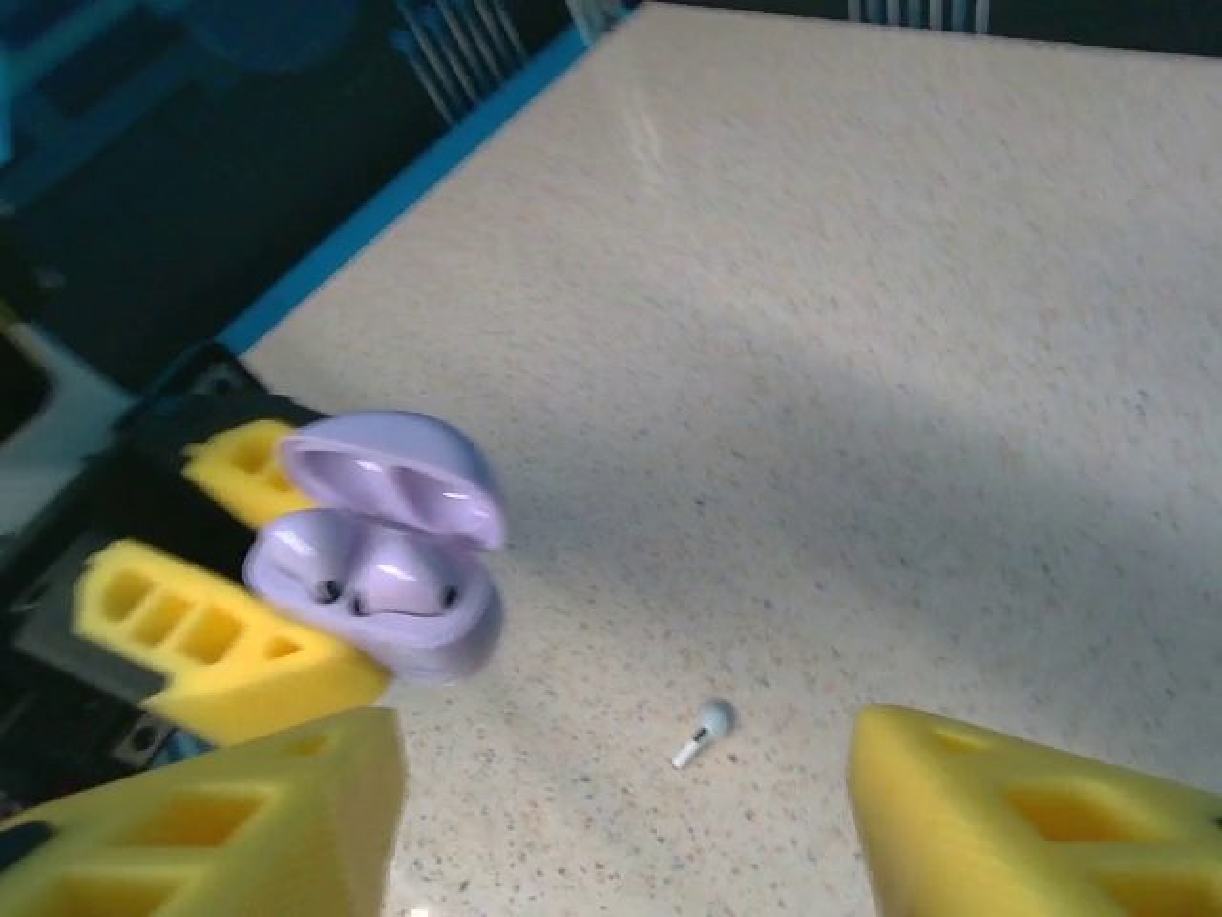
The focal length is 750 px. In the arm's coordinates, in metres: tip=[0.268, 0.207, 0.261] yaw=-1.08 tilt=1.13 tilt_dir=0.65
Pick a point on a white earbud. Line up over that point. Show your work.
White earbud: at (707, 728)
Where the gripper would land: below the image
Offset right in the image ≈ -0.044 m
Offset up in the image ≈ 0.079 m
Image right, in the arm's axes = (cos(yaw), sin(yaw)) = (cos(-1.08), sin(-1.08)) = (0.471, -0.882)
Image up, in the arm's axes = (-sin(yaw), cos(yaw)) = (0.882, 0.471)
Move = offset right × image right + offset up × image up = -0.044 × (0.471, -0.882) + 0.079 × (0.882, 0.471) = (0.049, 0.076) m
Goal = tip + move = (0.268, 0.207) + (0.049, 0.076) = (0.317, 0.283) m
Length of the move = √(0.049² + 0.076²) = 0.090 m
Already lined up (within 0.02 m)? 0.090 ≥ 0.02, so no
